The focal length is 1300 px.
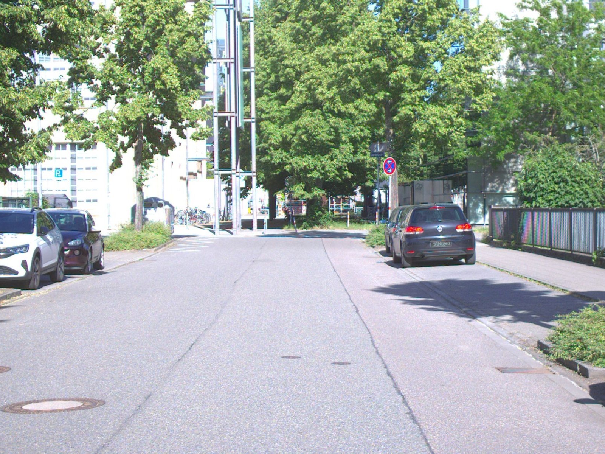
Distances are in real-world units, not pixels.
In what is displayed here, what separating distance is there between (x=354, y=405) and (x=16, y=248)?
1484 cm

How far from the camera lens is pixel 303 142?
6762 centimetres

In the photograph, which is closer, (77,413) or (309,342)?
(77,413)

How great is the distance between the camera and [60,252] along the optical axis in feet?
82.5

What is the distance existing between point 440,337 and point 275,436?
621 centimetres

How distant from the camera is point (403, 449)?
7966mm

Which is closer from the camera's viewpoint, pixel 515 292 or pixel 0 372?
pixel 0 372

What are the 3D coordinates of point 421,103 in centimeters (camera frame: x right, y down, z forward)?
(399, -414, 4355)

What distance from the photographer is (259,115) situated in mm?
67620

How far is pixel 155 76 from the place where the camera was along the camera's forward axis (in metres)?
43.7

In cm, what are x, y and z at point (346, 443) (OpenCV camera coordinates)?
(27, 134, 808)

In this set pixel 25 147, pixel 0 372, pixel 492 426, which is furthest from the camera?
pixel 25 147

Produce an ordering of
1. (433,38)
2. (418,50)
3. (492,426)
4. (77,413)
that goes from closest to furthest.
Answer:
(492,426), (77,413), (418,50), (433,38)

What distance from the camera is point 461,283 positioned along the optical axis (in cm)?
2369

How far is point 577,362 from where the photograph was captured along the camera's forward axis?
1182cm

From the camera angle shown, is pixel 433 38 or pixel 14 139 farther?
pixel 433 38

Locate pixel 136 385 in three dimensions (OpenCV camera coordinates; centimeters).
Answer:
(-136, 129, 1068)

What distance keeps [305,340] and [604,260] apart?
14.7 m

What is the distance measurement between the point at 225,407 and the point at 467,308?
31.0 feet

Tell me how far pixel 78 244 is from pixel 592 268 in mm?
11228

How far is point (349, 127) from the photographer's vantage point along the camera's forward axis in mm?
65794

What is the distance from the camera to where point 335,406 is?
9.67 metres

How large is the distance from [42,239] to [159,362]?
40.2ft
